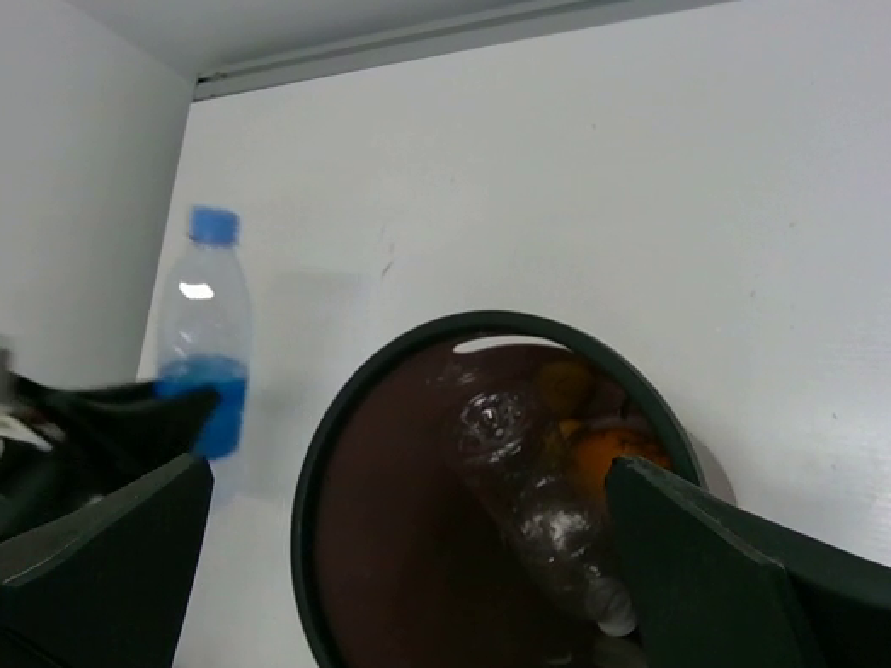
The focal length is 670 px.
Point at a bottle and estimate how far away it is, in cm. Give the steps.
Location: (205, 329)
Edges: (158, 330), (250, 335)
Apparent size = √((250 − 158)² + (335 − 330)²) = 92 px
Actual size ≈ 6.6 cm
Depth = focal length × actual size / apparent size = 670 × 6.6 / 92 = 48.1 cm
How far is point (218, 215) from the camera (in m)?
0.452
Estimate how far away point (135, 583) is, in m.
0.109
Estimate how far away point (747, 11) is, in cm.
49.4
